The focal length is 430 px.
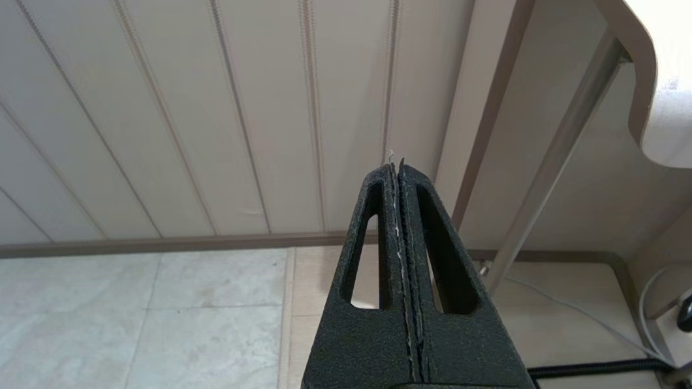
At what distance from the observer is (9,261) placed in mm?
1065

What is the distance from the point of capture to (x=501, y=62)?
457 mm

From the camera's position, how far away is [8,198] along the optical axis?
3.013 ft

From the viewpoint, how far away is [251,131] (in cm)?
77.3

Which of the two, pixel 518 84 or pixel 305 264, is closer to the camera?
pixel 518 84

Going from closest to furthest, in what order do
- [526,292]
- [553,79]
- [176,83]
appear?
[553,79] → [176,83] → [526,292]

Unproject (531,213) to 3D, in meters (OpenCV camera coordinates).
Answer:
(0.223, 0.023, 0.509)

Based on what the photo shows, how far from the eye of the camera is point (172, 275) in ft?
3.30

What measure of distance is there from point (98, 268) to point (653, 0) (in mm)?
1144

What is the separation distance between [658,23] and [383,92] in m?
0.49

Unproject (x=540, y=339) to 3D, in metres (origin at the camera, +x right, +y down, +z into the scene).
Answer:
(0.407, 0.305, 0.881)

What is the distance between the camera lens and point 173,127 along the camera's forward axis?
2.514 feet

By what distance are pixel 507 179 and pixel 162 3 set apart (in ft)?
2.06

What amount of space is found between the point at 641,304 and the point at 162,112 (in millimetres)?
1054

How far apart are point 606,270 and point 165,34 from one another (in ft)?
3.38

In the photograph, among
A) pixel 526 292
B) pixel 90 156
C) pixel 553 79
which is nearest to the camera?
pixel 553 79

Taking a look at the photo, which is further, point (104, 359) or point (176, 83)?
point (104, 359)

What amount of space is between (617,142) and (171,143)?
2.595ft

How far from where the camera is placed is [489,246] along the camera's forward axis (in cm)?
95.7

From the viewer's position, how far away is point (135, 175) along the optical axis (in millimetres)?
859

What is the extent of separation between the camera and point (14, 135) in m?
0.78

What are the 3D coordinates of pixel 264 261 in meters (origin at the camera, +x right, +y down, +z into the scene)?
(-0.194, 0.160, 1.013)
